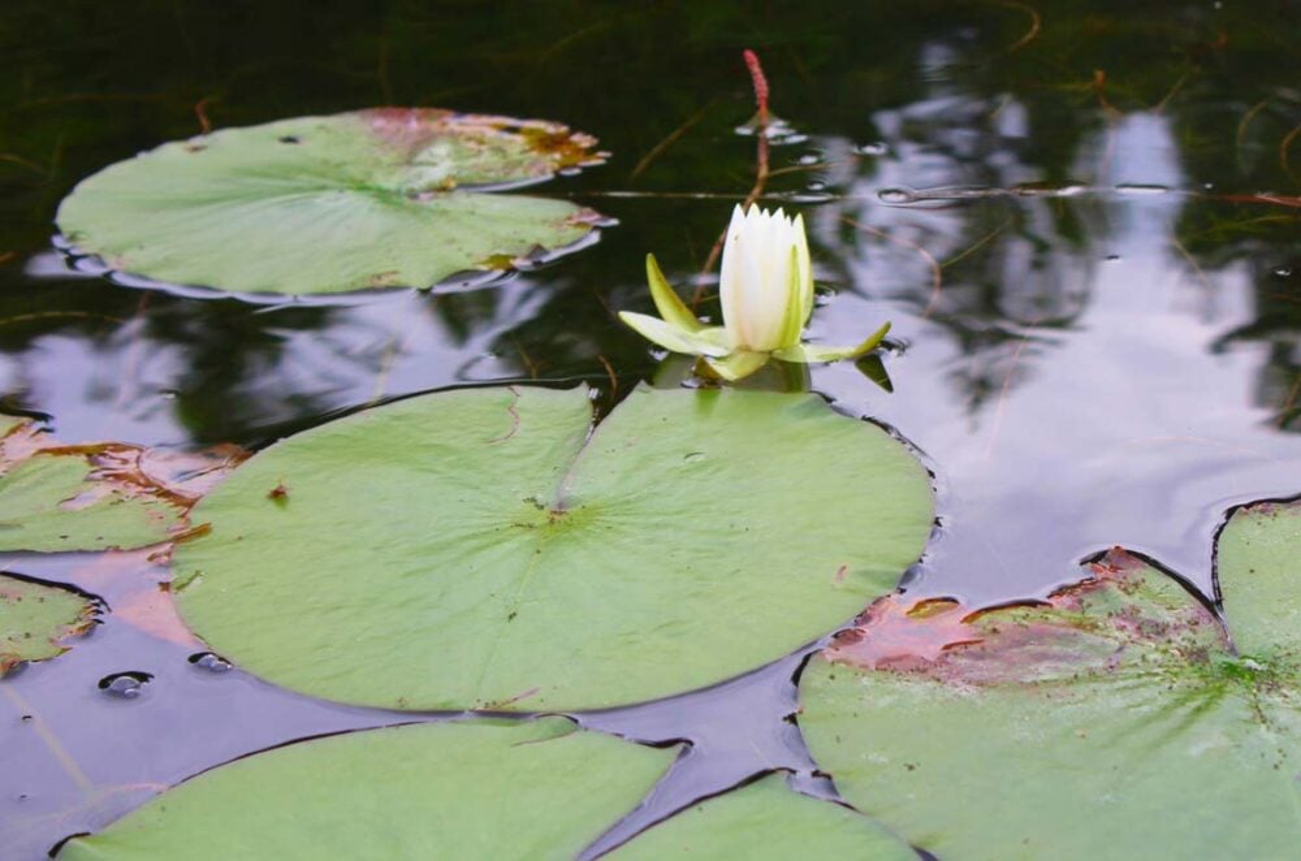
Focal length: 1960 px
<question>Compute the real length of the lily pad with reddish edge near x=335, y=202. Reply in plain English.</question>
<answer>Maybe 20.4 centimeters.</answer>
<question>Compute the real length of the white water lily flower near x=750, y=301. Reply in plain English.</question>
<answer>Maybe 7.9 centimeters.</answer>
<question>The white water lily flower near x=750, y=301 and the lily pad with reddish edge near x=335, y=202: which is further from the camera? Reply in plain English.</question>
<answer>The lily pad with reddish edge is the farther one.</answer>
<question>Measure the lily pad with reddish edge near x=335, y=202 to the white water lily flower near x=750, y=301, straight line. Reply in plain English.</question>
<answer>About 19.9 centimeters, straight-line.</answer>
